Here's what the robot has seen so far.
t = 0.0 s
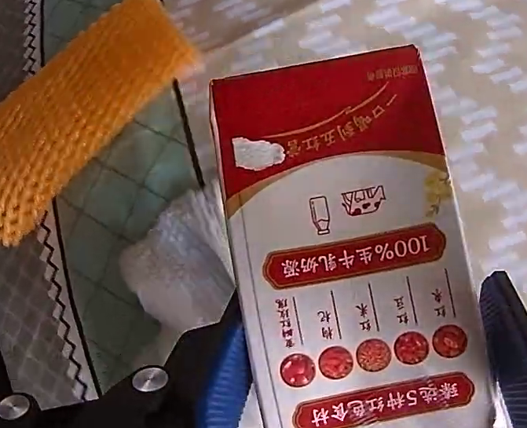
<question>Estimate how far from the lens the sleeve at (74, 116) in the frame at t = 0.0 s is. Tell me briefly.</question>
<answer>Roughly 20.7 centimeters.</answer>
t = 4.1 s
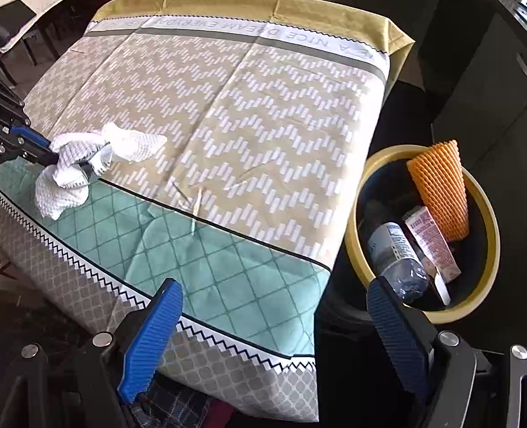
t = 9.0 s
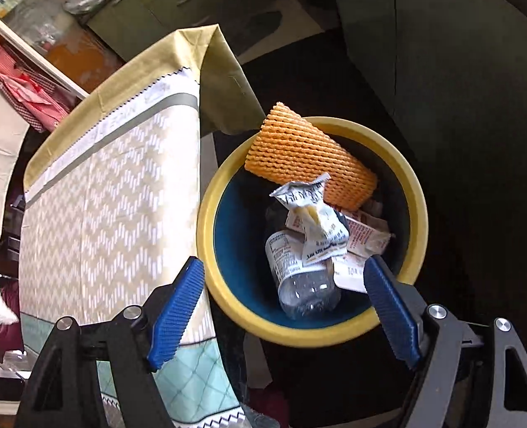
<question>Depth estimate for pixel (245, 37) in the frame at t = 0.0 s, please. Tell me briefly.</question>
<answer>Approximately 22.2 centimeters.</answer>
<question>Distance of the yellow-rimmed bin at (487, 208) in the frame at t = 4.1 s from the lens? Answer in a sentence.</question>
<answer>I'd estimate 29.5 centimeters.</answer>
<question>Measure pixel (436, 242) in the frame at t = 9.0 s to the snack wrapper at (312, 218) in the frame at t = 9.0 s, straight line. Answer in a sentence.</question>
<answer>I get 65.1 centimeters.</answer>
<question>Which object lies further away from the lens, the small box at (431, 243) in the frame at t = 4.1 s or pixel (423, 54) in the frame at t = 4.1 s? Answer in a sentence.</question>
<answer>Pixel (423, 54) in the frame at t = 4.1 s is the farther one.</answer>
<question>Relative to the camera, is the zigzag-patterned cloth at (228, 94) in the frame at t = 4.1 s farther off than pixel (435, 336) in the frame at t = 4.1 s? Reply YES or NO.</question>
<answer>YES.</answer>
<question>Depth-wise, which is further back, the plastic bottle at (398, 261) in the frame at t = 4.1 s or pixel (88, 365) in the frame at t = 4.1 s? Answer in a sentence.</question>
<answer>The plastic bottle at (398, 261) in the frame at t = 4.1 s lies farther out.</answer>
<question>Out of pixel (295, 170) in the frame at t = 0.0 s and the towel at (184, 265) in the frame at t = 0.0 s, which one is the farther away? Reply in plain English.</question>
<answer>Looks like the towel at (184, 265) in the frame at t = 0.0 s.</answer>
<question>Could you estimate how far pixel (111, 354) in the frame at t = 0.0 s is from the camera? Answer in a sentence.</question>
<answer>It's roughly 20.8 centimeters from the lens.</answer>
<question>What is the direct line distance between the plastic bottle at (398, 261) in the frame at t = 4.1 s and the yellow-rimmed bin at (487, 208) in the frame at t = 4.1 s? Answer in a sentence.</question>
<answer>My estimate is 16.7 centimeters.</answer>
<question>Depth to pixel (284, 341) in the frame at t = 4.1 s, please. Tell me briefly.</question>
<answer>Around 20.6 centimeters.</answer>
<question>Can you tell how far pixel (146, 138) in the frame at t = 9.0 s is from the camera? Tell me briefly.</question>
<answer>Depth: 29.0 centimeters.</answer>
